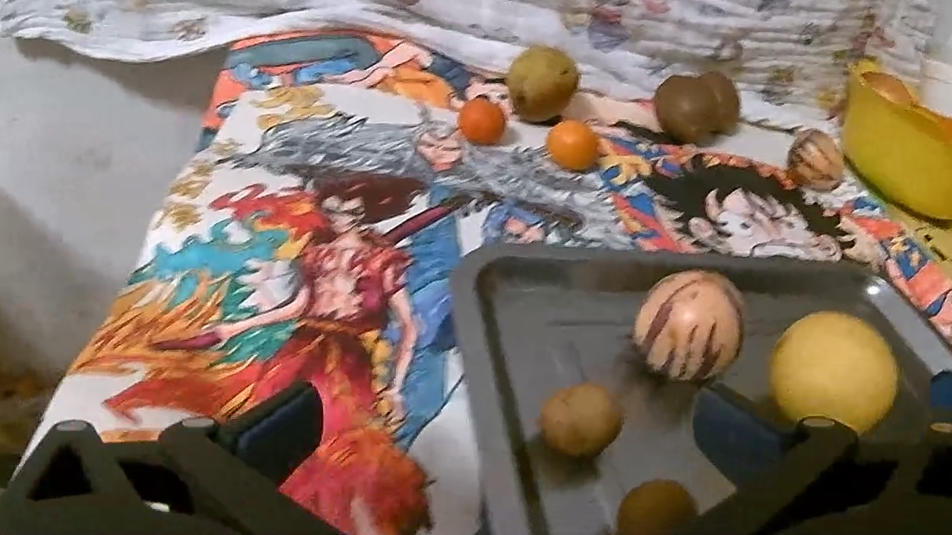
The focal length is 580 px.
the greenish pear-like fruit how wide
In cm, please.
Around 5.2 centimetres across.
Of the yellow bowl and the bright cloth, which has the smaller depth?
It looks like the bright cloth is nearer.
